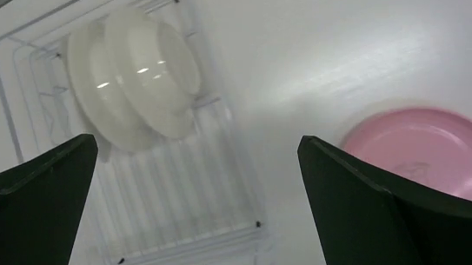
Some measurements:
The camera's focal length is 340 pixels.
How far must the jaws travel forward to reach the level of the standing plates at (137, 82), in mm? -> 166 mm.
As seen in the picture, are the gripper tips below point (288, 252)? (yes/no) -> No.
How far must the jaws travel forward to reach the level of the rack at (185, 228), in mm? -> 104 mm.
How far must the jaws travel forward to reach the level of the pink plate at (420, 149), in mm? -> 144 mm.
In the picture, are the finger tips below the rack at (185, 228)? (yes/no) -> No.
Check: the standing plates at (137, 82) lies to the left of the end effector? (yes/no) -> Yes.
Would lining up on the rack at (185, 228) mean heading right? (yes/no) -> No.
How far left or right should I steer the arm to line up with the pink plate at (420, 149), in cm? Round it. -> Right: 29 cm.
